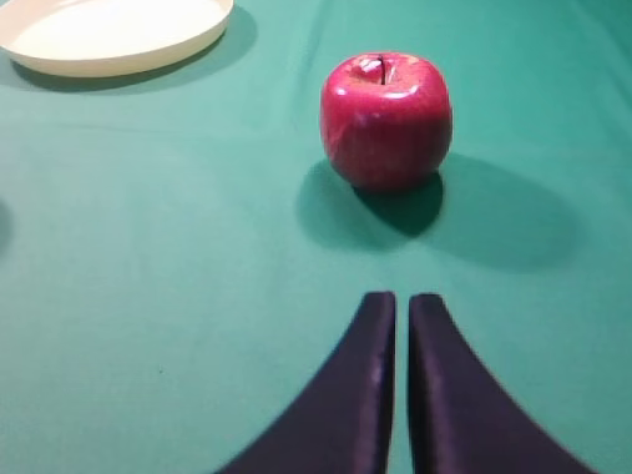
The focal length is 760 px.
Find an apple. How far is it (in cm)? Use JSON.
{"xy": [385, 119], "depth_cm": 33.2}
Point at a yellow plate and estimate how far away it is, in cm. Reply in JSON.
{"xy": [125, 66], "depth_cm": 46.4}
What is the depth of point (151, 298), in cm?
30.7
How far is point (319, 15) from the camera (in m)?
0.56
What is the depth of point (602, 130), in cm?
42.8
